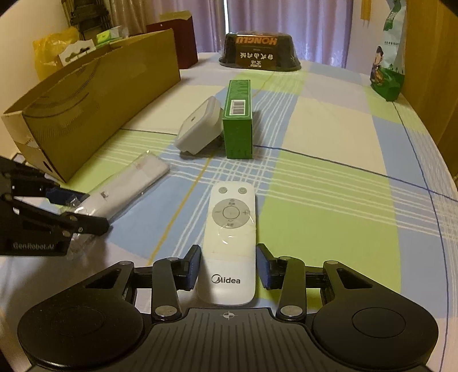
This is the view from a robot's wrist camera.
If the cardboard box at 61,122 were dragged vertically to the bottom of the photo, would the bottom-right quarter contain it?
no
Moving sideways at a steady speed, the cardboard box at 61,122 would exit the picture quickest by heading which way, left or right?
left
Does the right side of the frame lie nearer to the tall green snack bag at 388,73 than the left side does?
yes
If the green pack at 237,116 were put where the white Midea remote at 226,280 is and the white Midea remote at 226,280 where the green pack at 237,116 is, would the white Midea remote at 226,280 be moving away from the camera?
yes
